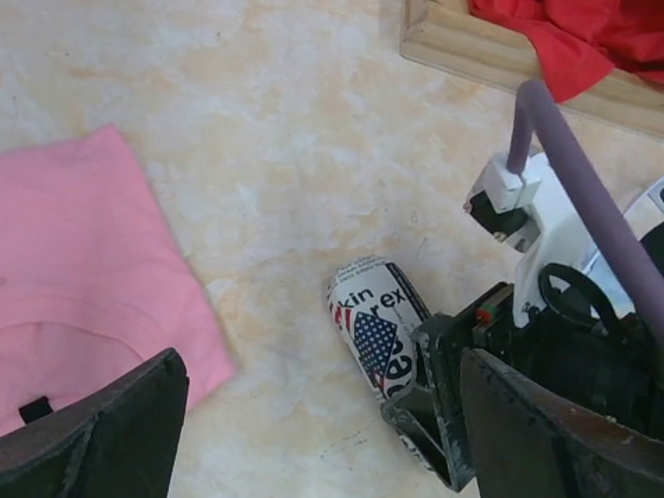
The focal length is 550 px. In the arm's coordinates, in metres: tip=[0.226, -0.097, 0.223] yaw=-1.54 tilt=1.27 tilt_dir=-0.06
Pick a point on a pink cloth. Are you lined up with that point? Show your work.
Pink cloth: at (29, 278)
Spot straight below the gripper: (228, 447)
Gap right in the image ≈ -0.124 m
Gap up in the image ≈ 0.086 m
Image right, in the arm's axes = (cos(yaw), sin(yaw)) = (cos(-1.54), sin(-1.54)) = (0.031, -1.000)
Image up, in the arm's axes = (-sin(yaw), cos(yaw)) = (1.000, 0.031)
Move = gap right · image right + gap up · image up = -0.124 · (0.031, -1.000) + 0.086 · (1.000, 0.031) = (0.082, 0.127) m
Target = tip + move = (0.226, -0.097) + (0.082, 0.127) = (0.308, 0.030) m
Distance to move = √(0.082² + 0.127²) = 0.151 m
Lined up (within 0.02 m)? 0.151 ≥ 0.02, so no
